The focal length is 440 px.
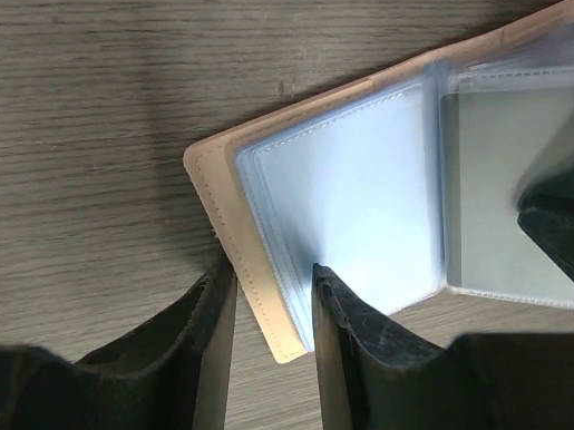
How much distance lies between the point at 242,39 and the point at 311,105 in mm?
27

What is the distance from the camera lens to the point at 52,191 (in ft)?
0.382

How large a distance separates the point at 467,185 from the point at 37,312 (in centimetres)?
14.5

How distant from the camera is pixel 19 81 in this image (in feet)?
0.330

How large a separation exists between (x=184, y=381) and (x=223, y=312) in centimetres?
4.5

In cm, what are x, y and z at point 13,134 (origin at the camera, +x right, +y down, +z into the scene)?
(-6.7, -2.0, 10.6)

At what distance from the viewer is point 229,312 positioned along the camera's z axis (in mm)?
130

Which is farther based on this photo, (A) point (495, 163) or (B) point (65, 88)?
(A) point (495, 163)

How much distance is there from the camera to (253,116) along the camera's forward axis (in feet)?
0.407

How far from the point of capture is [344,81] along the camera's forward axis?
5.02 inches

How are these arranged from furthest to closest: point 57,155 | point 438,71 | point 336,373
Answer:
point 438,71
point 57,155
point 336,373

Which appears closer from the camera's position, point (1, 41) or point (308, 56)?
point (1, 41)

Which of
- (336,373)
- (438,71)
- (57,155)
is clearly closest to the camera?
(336,373)

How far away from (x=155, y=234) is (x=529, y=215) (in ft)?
0.376

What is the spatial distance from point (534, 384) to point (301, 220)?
0.370ft

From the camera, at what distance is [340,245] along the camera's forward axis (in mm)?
153

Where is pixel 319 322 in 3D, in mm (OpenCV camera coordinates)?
(9, 30, 122)

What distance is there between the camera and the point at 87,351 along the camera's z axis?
0.150 metres

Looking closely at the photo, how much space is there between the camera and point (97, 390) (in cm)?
4.3

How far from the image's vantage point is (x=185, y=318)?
0.315 ft

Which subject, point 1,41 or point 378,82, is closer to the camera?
point 1,41

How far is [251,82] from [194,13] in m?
0.022

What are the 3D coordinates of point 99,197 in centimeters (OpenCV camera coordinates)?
(-5.3, -0.5, 12.2)
